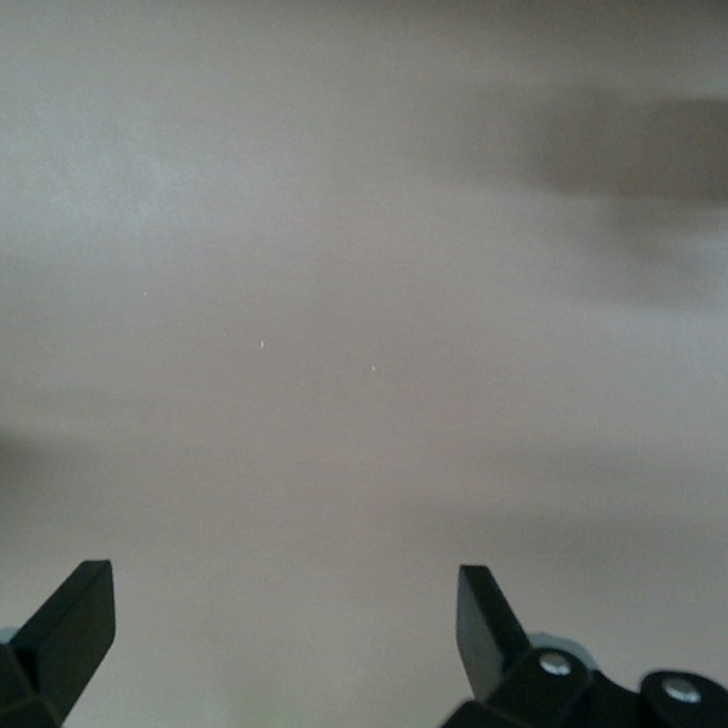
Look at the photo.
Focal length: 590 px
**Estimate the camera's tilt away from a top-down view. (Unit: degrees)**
8 deg

